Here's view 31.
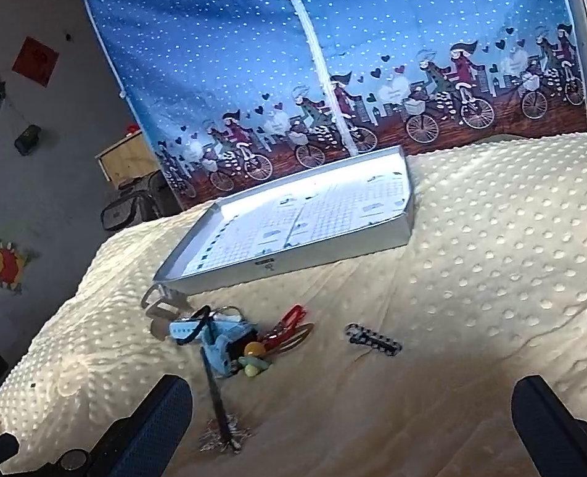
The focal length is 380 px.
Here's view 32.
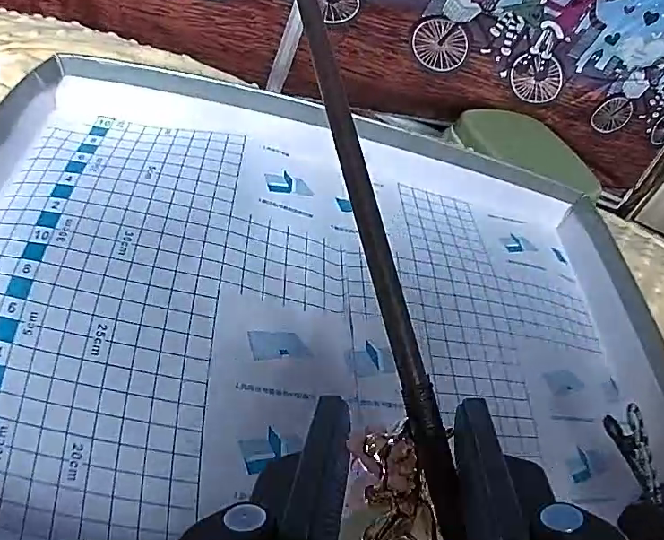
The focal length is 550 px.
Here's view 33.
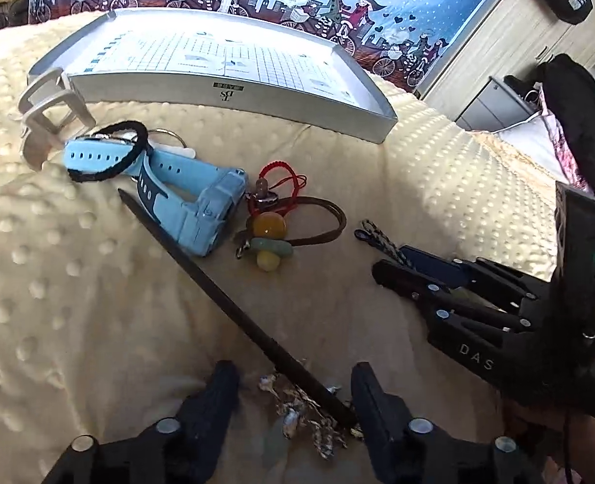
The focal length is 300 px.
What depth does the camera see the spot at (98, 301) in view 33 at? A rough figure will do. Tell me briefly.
Close to 108 mm.
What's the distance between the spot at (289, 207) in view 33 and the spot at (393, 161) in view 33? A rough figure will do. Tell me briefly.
Looks like 157 mm.
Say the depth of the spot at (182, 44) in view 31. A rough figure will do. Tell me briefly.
1152 mm or so.
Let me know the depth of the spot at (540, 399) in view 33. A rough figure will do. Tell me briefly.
I'd say 91 mm.
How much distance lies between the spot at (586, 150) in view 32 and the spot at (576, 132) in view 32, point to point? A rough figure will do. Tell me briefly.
It's about 52 mm.
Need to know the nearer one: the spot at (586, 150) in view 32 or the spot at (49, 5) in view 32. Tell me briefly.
I'd say the spot at (49, 5) in view 32.
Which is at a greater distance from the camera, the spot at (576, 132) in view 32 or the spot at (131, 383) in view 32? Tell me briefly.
The spot at (576, 132) in view 32 sits farther back.
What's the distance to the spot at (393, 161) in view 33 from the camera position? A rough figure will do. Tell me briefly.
Roughly 289 mm from the viewpoint.
